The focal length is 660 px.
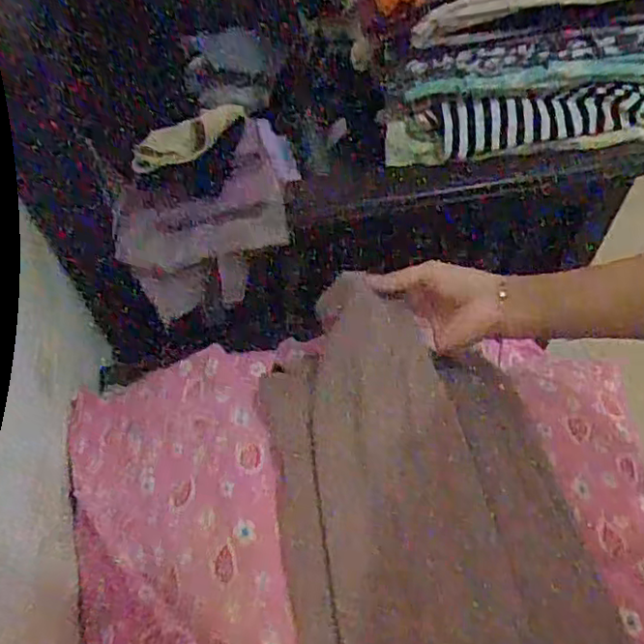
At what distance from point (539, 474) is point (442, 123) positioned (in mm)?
384

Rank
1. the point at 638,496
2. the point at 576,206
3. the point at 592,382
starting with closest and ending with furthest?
the point at 638,496 < the point at 592,382 < the point at 576,206

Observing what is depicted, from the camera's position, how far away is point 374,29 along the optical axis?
2.092 feet

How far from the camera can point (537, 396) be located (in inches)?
22.04

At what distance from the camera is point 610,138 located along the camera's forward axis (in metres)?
0.713

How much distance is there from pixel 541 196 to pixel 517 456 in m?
0.369

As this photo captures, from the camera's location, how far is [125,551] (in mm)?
523

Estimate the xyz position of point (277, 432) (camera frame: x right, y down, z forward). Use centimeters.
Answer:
(-3.5, 8.6, 51.3)

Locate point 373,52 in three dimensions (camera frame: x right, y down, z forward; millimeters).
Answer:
(52, -269, 659)

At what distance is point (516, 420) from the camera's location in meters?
0.533

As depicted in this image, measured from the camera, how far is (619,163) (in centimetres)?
73.5

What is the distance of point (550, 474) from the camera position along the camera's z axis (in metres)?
0.513

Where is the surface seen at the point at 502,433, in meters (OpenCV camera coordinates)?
(0.143, 0.089, 0.522)

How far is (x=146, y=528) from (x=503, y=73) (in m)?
0.557

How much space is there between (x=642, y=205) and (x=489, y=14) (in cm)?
30.9

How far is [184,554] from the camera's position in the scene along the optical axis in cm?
49.0

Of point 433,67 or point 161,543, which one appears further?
point 433,67

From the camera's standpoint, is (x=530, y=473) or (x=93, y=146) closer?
(x=530, y=473)

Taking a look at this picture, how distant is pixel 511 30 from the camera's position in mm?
647

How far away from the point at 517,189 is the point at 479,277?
296mm

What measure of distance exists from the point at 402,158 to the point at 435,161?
39mm

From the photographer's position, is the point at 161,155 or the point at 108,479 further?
the point at 161,155

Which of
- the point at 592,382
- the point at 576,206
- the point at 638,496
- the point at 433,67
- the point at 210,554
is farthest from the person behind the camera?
the point at 576,206
